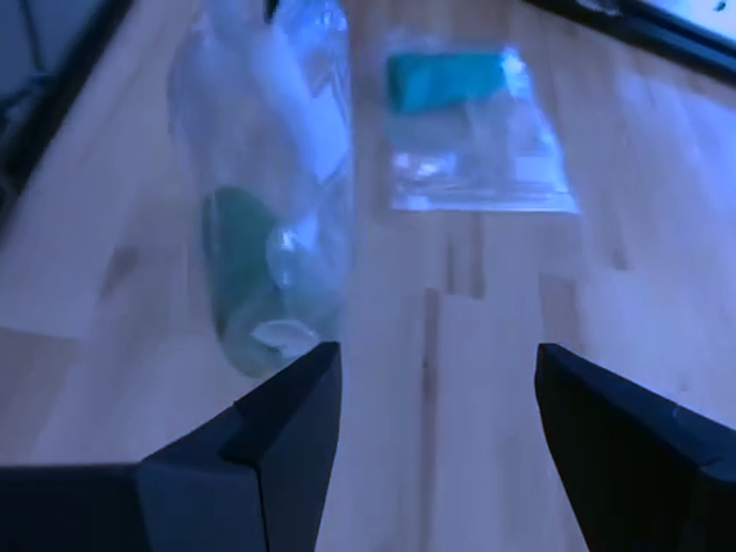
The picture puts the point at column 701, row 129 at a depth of 52.1 cm.
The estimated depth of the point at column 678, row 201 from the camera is 44.3 cm.
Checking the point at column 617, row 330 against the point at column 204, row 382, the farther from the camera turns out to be the point at column 617, row 330.
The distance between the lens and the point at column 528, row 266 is 35.0 cm.
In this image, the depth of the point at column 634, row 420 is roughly 6.8 cm.
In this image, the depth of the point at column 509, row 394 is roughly 29.4 cm.
